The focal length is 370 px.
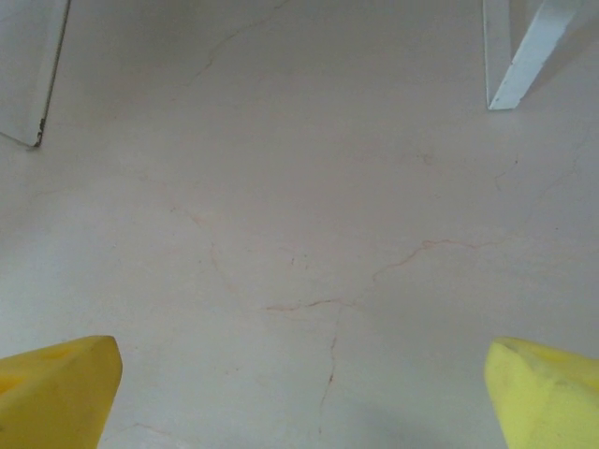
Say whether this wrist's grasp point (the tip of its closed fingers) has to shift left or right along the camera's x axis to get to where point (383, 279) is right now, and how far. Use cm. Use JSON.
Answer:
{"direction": "right", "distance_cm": 3.9}

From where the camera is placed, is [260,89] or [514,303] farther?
[260,89]

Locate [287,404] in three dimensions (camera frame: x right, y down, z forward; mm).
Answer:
(-5, 84, 170)

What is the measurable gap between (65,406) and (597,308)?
186 millimetres

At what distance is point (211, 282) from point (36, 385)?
125mm

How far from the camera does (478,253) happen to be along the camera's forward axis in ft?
0.54

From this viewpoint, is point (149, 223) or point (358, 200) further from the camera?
point (149, 223)

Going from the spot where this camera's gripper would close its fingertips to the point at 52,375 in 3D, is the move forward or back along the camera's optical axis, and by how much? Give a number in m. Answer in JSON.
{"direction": "back", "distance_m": 0.023}

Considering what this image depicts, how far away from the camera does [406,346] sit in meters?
0.16

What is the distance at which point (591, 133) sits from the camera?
16.3 centimetres

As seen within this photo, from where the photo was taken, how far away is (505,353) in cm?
8.5

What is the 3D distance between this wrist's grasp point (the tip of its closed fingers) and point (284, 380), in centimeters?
8.9

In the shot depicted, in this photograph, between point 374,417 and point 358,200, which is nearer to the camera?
point 374,417

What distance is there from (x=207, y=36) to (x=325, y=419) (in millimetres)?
225

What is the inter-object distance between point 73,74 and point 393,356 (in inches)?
10.48

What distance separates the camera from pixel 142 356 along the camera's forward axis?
19.2 centimetres

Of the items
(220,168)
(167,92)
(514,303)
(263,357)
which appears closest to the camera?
(514,303)

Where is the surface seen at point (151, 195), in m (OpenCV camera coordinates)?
(-0.085, -0.016, 0.212)

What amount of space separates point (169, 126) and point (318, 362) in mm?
157

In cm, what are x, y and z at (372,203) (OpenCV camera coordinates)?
(3.7, -1.0, 18.0)

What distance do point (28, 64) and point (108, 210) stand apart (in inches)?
5.50

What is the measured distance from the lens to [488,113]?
176mm

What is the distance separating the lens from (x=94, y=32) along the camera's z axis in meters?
0.25

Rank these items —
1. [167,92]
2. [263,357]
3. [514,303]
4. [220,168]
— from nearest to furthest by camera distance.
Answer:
1. [514,303]
2. [263,357]
3. [220,168]
4. [167,92]

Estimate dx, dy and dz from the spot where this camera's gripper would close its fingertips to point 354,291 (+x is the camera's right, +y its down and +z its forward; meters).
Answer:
(0.025, -0.002, 0.080)

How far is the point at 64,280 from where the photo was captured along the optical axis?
0.21m

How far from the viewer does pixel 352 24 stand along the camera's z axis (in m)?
0.20
